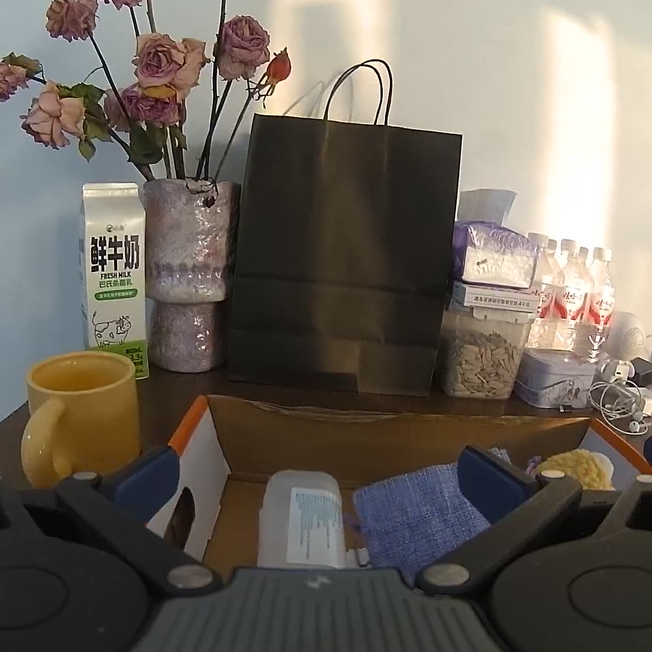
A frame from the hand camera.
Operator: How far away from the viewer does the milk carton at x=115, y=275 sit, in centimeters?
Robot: 45.4 cm.
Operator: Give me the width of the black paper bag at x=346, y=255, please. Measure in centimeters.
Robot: 25.9 cm.
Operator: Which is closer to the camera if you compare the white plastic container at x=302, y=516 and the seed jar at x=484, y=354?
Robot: The white plastic container.
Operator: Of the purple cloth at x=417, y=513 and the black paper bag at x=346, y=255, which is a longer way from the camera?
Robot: The black paper bag.
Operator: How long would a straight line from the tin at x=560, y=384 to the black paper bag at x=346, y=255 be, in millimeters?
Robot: 333 mm.
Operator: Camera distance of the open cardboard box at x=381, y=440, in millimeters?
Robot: 323 mm.
